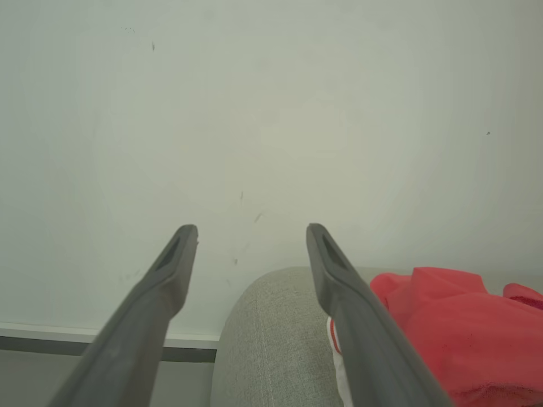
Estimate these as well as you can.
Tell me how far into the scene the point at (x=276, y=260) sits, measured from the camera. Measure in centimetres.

About 51.6 cm from the camera.

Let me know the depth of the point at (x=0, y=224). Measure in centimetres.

It's 43.2 cm away.

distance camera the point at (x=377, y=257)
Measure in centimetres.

54.2 cm.

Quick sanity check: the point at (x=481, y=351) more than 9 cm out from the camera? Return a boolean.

true

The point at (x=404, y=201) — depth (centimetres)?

Roughly 51.3 cm from the viewpoint.

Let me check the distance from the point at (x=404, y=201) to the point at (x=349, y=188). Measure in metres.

Approximately 0.112 m.

